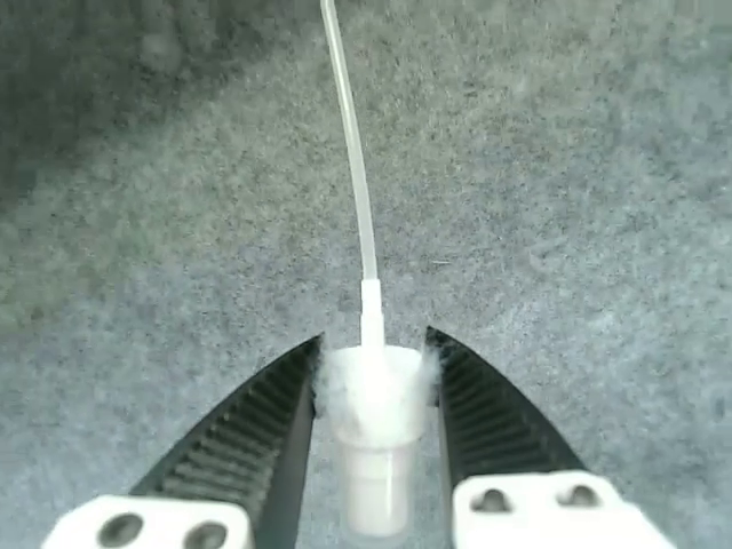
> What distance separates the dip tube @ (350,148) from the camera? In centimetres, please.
19.5 centimeters
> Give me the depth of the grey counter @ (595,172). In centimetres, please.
17.8 centimeters
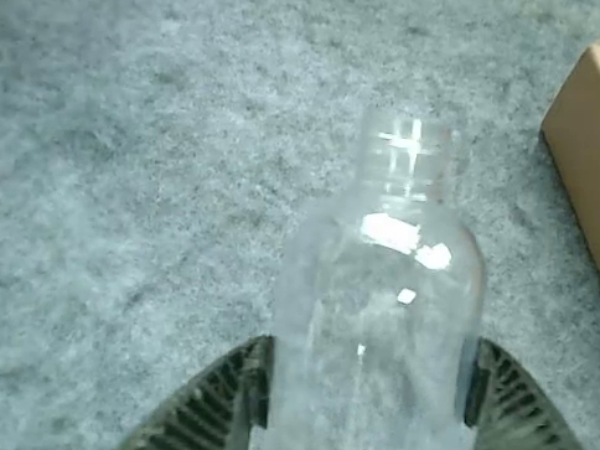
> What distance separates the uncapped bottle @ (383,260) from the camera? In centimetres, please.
11.9 centimeters
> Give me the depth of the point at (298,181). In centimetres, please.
19.0 centimeters
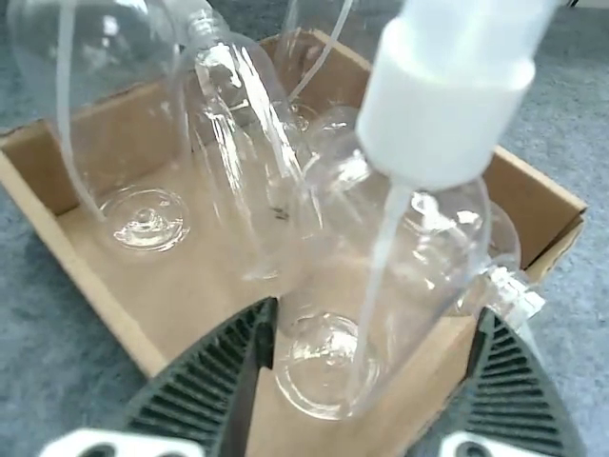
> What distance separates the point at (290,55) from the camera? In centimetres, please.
21.0 centimeters
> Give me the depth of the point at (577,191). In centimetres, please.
23.1 centimeters
